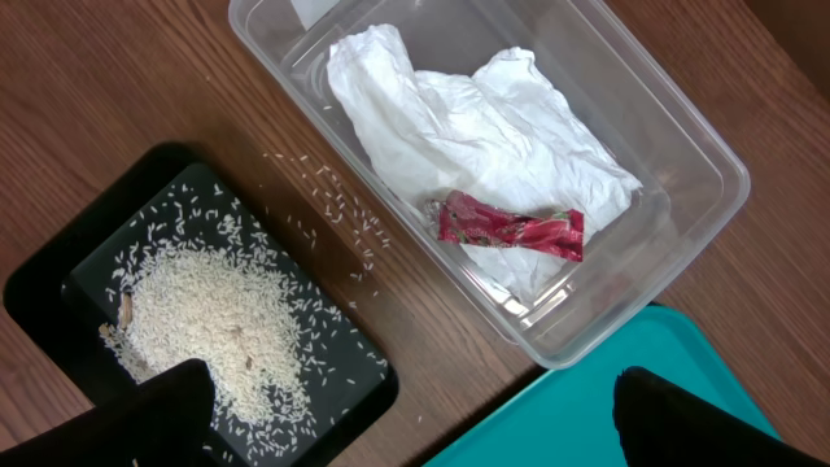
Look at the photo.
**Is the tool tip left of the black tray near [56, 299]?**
no

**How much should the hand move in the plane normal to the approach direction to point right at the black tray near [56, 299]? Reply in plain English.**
It's 304 mm to the left and 131 mm down.

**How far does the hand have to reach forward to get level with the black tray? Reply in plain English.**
221 mm from the fingertips.

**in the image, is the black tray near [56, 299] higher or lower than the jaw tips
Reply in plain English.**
In the image, the black tray near [56, 299] appears higher than the jaw tips.

